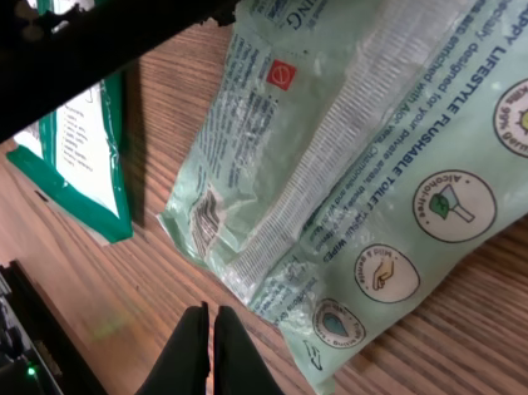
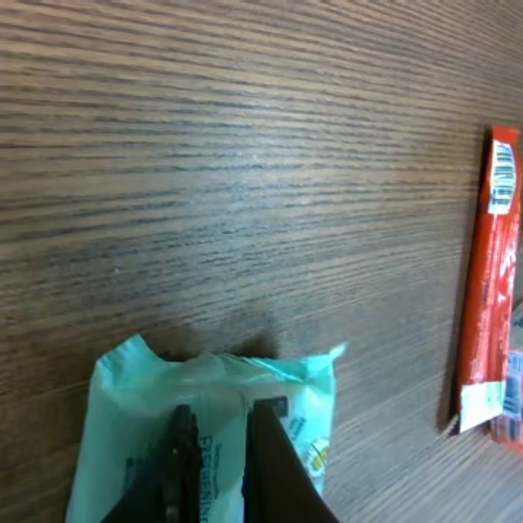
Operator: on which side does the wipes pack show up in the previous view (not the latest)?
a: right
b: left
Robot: a
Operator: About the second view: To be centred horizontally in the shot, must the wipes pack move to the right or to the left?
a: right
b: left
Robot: a
